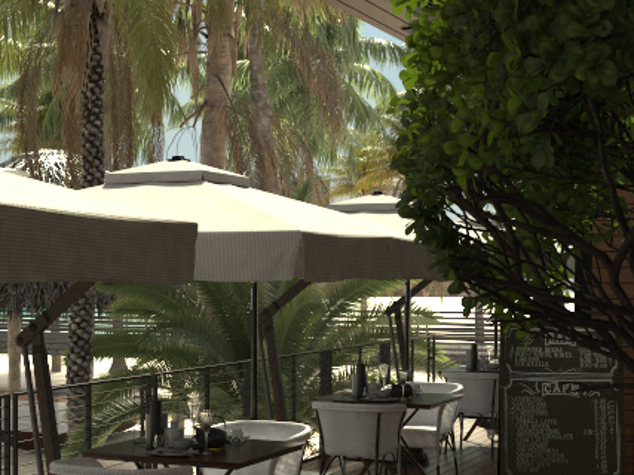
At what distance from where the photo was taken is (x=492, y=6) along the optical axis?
5.21ft

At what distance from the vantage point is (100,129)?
55.1 ft

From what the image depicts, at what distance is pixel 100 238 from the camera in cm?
400

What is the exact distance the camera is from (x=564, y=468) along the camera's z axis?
8608mm

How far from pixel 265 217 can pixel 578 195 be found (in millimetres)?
3504

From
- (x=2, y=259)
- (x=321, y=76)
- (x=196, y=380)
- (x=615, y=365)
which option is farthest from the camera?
(x=321, y=76)

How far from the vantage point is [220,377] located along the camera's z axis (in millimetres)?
17246

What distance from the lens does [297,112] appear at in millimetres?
52949

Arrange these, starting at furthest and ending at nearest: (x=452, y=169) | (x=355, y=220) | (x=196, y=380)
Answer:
1. (x=196, y=380)
2. (x=355, y=220)
3. (x=452, y=169)

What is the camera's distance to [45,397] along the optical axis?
7.35m

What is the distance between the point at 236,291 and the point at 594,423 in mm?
8115

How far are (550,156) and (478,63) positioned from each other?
22cm

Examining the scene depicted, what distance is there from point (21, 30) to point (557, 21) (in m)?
18.2

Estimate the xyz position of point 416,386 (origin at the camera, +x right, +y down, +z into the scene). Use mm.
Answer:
(765, 1162, 10345)

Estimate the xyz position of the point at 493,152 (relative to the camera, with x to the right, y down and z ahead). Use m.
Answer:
(0.21, -0.10, 1.61)

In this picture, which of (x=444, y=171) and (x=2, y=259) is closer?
(x=444, y=171)

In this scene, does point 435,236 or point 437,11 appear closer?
point 437,11

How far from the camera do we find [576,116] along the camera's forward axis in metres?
2.42

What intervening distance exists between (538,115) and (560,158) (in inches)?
40.1

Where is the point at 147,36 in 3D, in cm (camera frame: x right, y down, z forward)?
(-187, -222, 1454)

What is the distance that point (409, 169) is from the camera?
1862 mm

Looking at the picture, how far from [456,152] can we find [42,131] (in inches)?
1900

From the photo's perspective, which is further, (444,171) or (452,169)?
(444,171)
